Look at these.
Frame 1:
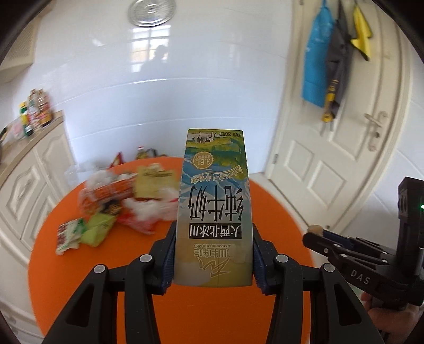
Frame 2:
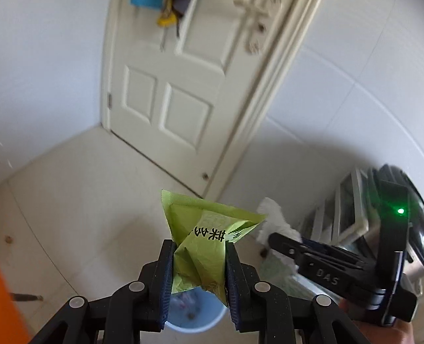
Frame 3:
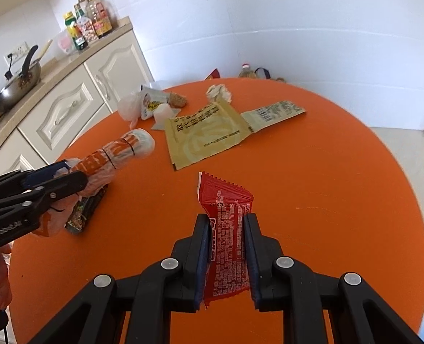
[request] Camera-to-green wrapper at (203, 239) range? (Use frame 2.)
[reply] 9.5 centimetres
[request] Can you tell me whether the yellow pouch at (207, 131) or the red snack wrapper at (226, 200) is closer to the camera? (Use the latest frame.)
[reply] The red snack wrapper
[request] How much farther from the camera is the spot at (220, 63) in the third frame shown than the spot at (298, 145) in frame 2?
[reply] 37.2 centimetres
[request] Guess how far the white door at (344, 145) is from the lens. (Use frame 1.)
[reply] 76.3 centimetres
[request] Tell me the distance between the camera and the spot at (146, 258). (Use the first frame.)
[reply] 7.3 centimetres
